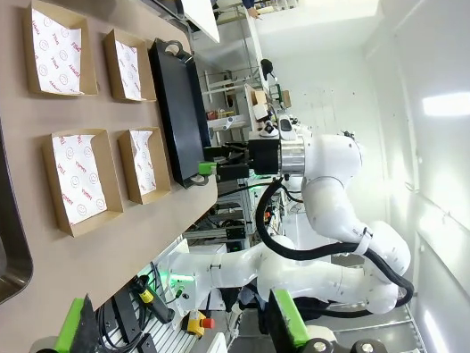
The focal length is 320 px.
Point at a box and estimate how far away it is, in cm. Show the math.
Location: (99, 143)
Edges: (72, 130), (93, 229)
Apparent size = √((93 − 72)² + (229 − 130)²) = 101 px
True size ≈ 15.5 cm
Distance from the camera = focal length × true size ÷ apparent size = 320 × 15.5 ÷ 101 = 49.1 cm
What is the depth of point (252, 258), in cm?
94.8
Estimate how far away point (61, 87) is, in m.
0.452
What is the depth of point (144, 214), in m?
0.649
